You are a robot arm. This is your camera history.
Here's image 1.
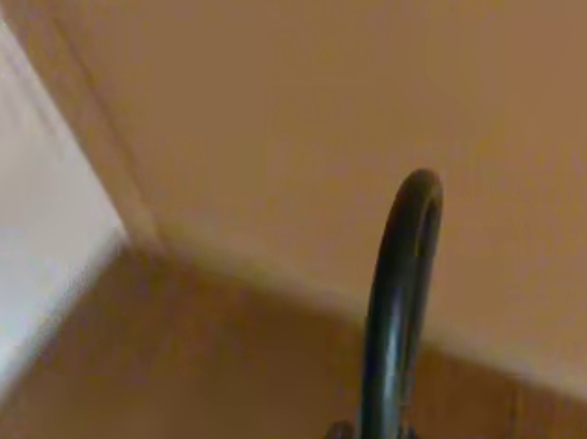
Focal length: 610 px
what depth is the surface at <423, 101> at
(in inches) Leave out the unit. 12.7
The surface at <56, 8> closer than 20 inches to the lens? yes
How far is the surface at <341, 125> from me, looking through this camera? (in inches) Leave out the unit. 14.6
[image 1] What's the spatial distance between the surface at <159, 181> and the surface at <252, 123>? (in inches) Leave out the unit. 6.1
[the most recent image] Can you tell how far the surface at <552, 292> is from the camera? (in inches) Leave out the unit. 15.9
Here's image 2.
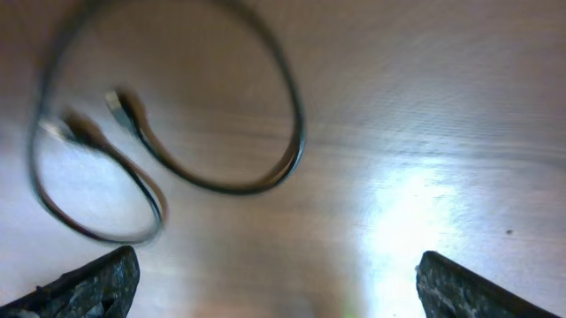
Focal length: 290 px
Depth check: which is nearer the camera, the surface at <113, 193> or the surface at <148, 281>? surface at <113, 193>
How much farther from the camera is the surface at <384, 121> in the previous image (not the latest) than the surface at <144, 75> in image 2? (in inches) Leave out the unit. 5.4
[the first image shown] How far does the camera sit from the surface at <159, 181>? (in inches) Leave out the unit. 21.2
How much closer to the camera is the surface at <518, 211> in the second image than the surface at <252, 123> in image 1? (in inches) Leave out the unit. 6.6
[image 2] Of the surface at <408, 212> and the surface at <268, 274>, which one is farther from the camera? surface at <268, 274>
